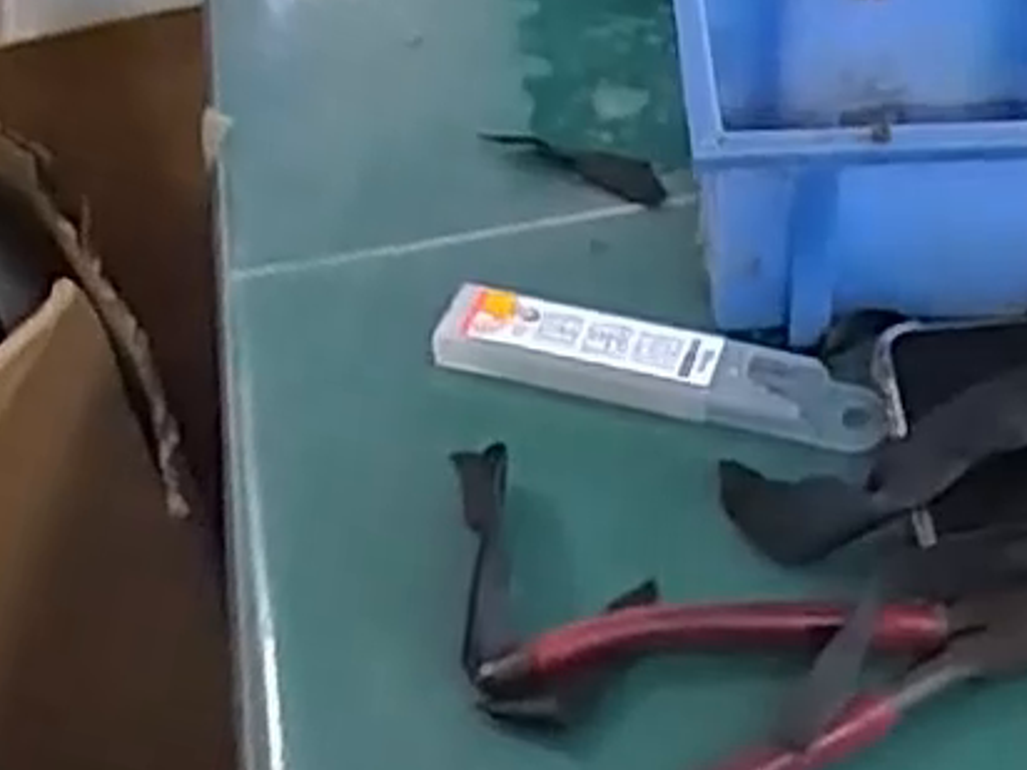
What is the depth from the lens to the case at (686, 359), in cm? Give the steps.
Opposite edges: (438, 323), (887, 417)
Physical size parallel to the image plane ≈ 12.9 cm
Size in pixels = sqrt((887 - 438)^2 + (417 - 323)^2) = 459 px
Focal length ≈ 1560 px
Distance = focal length * physical size / size in pixels = 1560 * 12.9 / 459 = 43.8 cm
